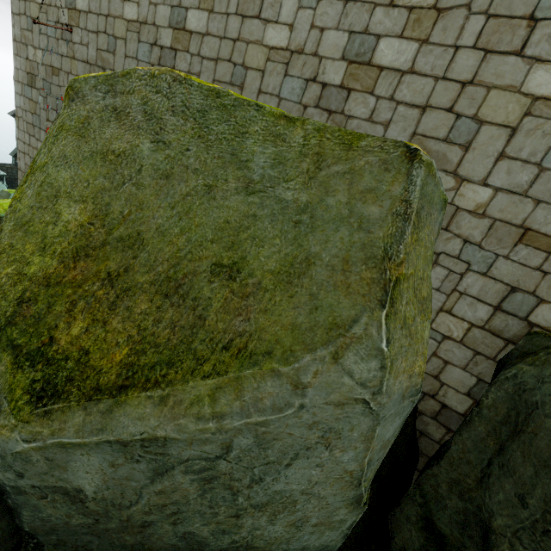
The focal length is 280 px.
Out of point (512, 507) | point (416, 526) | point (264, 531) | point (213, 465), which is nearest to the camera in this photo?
point (213, 465)

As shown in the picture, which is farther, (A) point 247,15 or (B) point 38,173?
(A) point 247,15

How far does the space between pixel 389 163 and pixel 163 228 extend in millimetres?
1691

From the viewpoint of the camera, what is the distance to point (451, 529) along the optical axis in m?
3.00

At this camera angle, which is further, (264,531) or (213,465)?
(264,531)

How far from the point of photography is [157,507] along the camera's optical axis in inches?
78.4

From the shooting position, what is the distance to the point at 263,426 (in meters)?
1.70

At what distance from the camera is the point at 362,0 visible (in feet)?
12.9

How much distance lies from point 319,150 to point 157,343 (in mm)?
1750

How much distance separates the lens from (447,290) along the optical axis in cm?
414

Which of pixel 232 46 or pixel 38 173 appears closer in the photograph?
pixel 38 173

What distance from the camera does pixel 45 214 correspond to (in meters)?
2.19

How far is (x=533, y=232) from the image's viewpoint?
353 cm

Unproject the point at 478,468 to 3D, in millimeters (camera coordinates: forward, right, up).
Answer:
(2838, 2089, -1991)

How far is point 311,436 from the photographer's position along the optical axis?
1.78m

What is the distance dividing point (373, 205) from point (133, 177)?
6.27 ft

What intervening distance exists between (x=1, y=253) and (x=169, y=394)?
1.74m

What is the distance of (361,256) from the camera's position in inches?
66.3

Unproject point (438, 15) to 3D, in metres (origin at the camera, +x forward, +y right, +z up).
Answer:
(3.57, 2.11, 3.36)

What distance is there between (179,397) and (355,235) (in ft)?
4.84

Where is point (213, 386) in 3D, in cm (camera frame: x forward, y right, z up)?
(169, -38, -68)

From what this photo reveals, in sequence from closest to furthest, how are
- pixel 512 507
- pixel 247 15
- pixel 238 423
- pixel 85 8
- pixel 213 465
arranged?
pixel 238 423, pixel 213 465, pixel 512 507, pixel 247 15, pixel 85 8

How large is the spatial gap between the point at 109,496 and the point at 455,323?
4.55 m
